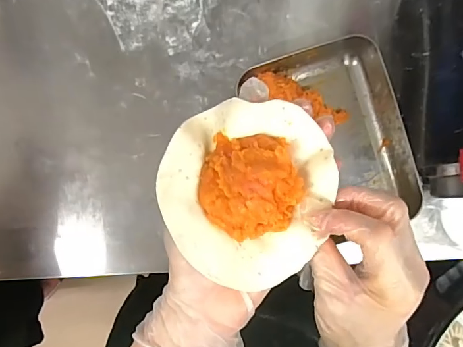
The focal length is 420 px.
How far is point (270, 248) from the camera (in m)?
0.260
